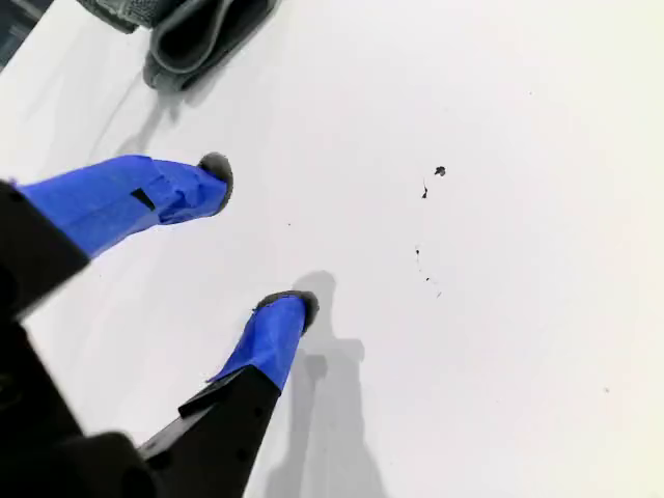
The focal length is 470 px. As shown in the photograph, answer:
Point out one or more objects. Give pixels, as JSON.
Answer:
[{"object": "towel", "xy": [177, 31]}]

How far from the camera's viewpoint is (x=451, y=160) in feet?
0.433

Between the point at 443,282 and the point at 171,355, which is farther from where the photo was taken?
the point at 171,355

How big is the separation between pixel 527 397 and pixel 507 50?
0.094 meters

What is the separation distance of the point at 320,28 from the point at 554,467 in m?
0.172

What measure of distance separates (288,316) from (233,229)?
0.228ft

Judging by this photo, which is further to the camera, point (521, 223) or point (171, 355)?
point (171, 355)

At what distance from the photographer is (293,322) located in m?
0.122

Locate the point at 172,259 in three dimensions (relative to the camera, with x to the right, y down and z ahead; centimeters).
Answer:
(-6.9, 0.5, 19.9)

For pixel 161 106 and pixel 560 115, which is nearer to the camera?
pixel 560 115

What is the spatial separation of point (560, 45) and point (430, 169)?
0.046m

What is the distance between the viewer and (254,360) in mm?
105

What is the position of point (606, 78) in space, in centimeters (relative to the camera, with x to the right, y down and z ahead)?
(6.6, -4.1, 11.4)

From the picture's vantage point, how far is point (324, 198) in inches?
6.17

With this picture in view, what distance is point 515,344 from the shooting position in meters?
0.106

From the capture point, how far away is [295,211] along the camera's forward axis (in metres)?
0.164

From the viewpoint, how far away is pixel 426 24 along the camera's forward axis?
156 mm

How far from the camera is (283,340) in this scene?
11.4 cm
